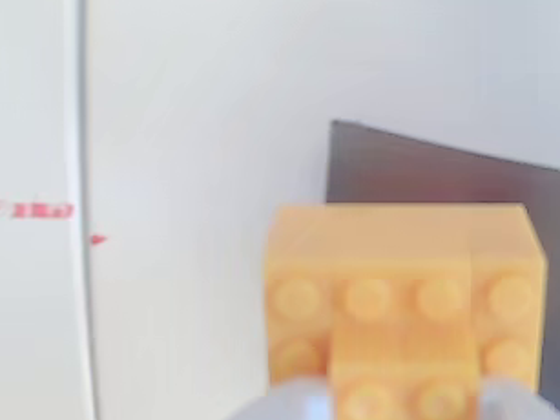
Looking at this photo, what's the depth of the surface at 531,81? I'd say 13 cm.
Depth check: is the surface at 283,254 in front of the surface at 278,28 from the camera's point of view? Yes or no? Yes
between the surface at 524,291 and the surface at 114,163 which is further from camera The surface at 114,163 is further away.
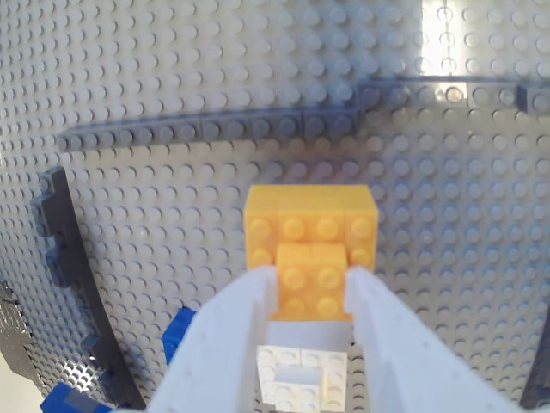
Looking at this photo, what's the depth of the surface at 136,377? I'd say 21 cm.
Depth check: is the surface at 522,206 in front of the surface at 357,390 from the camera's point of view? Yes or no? Yes
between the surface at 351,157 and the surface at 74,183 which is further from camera The surface at 74,183 is further away.
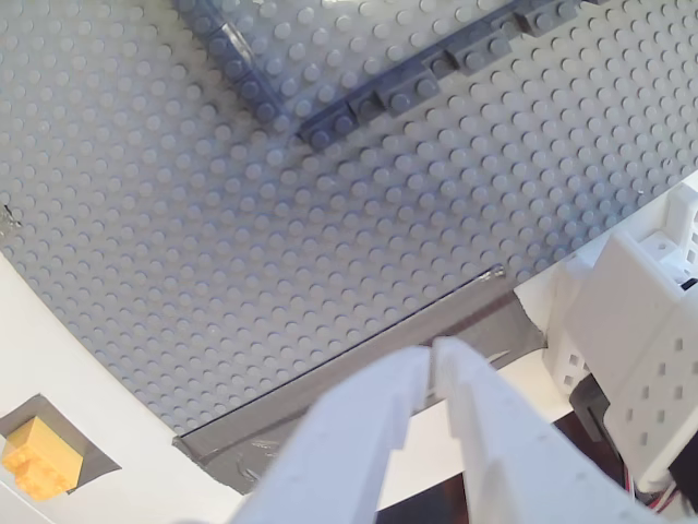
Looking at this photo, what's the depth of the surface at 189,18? I'd say 15 cm.
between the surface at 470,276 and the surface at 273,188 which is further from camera The surface at 470,276 is further away.
